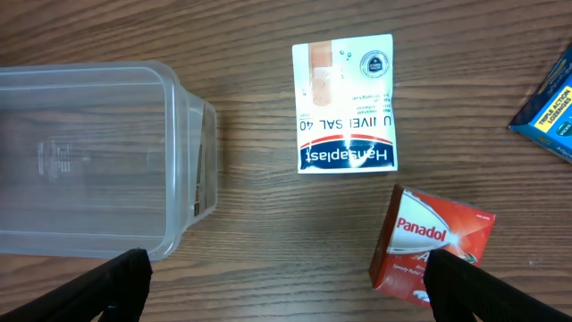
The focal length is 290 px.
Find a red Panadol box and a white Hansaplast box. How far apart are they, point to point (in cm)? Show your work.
Red Panadol box: at (433, 237), depth ≈ 22.7 cm
White Hansaplast box: at (344, 102), depth ≈ 22.9 cm
Offset in the image plane ≈ 12.7 cm
Depth offset = 22.9 - 22.7 = 0.2 cm
Distance = √(offset in the image plane² + depth offset²) = √(12.7² + 0.2²) = 12.7 cm
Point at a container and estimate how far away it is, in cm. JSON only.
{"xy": [89, 161], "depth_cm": 31.2}
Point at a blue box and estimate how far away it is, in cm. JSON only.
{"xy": [550, 102], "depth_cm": 21.0}
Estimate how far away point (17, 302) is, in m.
0.333
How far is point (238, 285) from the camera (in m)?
0.287
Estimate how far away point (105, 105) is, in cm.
30.8
